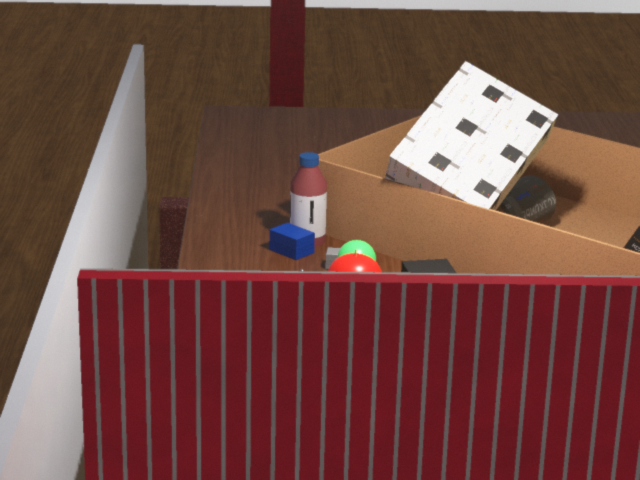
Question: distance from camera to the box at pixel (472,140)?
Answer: 2.23 metres

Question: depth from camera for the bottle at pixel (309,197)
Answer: 2.28 metres

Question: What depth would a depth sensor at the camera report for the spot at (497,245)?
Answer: 2.15 metres

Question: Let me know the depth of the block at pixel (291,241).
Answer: 2.26 metres

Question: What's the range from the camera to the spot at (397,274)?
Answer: 1.20 metres

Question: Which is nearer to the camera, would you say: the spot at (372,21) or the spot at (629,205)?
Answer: The spot at (629,205)

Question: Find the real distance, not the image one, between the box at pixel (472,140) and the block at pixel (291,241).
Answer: 0.31 metres

